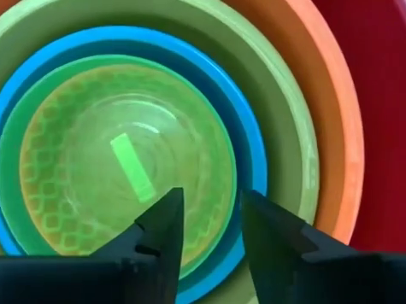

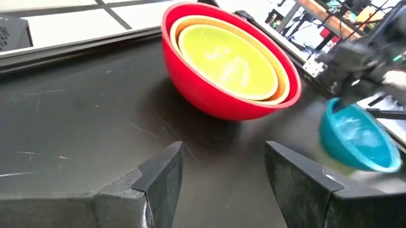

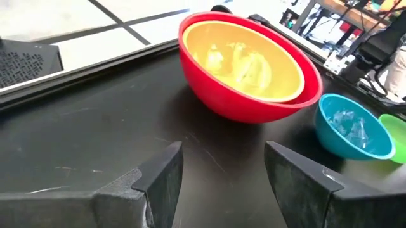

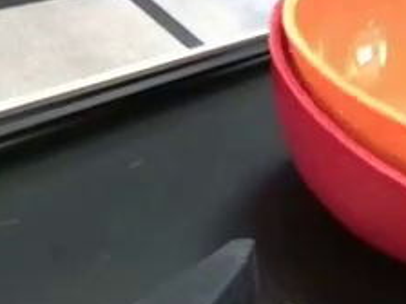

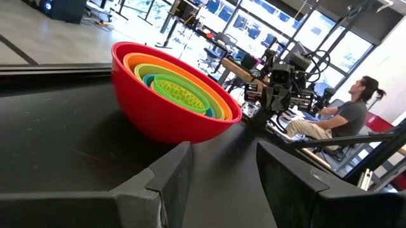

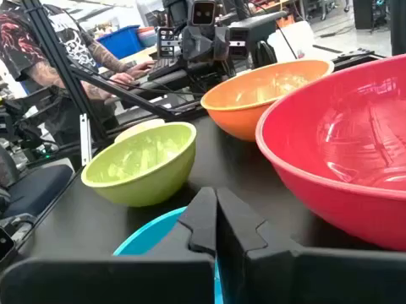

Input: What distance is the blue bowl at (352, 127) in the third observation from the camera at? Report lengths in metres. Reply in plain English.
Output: I'd estimate 0.438 m.
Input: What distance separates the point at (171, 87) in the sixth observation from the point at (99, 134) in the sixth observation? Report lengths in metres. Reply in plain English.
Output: Looks like 0.288 m.
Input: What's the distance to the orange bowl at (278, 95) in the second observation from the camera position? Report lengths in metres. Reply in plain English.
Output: About 0.360 m.
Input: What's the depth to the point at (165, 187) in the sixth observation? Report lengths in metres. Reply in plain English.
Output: 0.394 m.
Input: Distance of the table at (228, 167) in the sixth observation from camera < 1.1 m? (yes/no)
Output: yes
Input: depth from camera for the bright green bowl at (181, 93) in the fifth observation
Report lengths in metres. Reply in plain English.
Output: The depth is 0.442 m.
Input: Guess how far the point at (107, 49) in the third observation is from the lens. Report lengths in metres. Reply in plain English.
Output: Looks like 1.837 m.
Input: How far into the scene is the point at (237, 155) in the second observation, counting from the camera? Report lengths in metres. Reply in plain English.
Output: It's 0.350 m away.
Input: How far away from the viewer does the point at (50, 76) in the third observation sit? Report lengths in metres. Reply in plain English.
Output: It's 0.314 m away.
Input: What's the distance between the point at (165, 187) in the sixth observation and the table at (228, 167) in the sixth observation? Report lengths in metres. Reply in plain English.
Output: 0.125 m
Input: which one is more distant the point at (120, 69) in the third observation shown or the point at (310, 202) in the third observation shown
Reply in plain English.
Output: The point at (120, 69) in the third observation shown lies farther out.
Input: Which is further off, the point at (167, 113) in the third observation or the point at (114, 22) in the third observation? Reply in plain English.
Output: The point at (114, 22) in the third observation, I'd say.
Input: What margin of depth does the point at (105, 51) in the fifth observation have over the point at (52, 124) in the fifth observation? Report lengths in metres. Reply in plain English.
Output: 2.886 m.
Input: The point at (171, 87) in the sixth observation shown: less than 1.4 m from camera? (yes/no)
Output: yes
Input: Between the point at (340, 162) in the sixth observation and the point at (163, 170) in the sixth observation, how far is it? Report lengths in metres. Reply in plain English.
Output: Around 0.213 m.
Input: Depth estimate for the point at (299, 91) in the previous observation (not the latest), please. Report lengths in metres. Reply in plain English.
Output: About 0.614 m.
